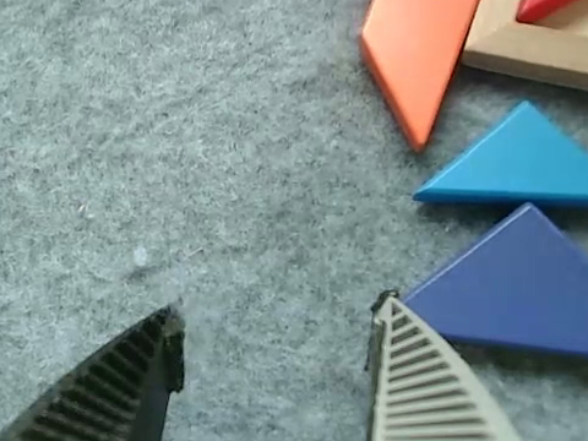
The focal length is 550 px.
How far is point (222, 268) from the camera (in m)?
0.154
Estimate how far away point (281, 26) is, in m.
0.161
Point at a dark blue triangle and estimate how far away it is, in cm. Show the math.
Position in the image: (521, 287)
Edges: (502, 343), (519, 208)
Apparent size = √((519 - 502)² + (343 - 208)²) = 136 px
Actual size ≈ 3.1 cm
Depth = focal length · actual size / apparent size = 550 · 3.1 / 136 = 12.5 cm
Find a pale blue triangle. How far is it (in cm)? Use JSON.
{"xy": [521, 163], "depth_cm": 13.1}
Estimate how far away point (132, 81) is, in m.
0.171
